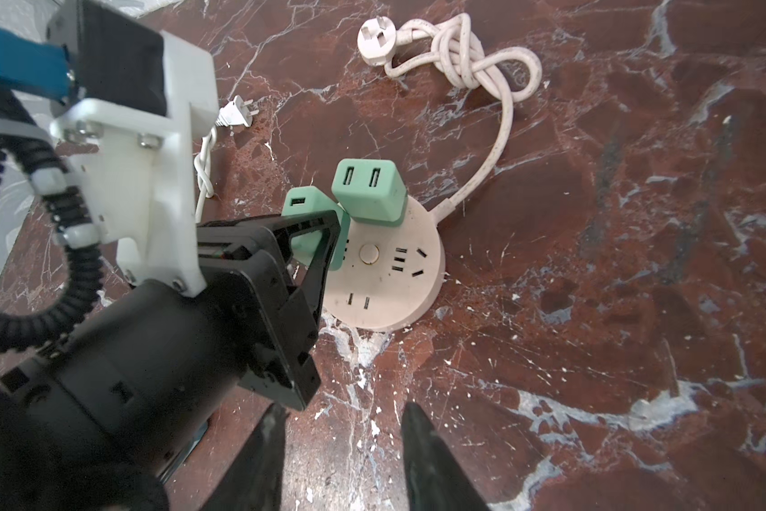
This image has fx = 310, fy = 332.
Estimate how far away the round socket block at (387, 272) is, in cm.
20.8
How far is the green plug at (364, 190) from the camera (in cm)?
20.4
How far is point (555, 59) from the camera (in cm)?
24.0
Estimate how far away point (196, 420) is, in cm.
11.0
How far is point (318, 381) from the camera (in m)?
0.128
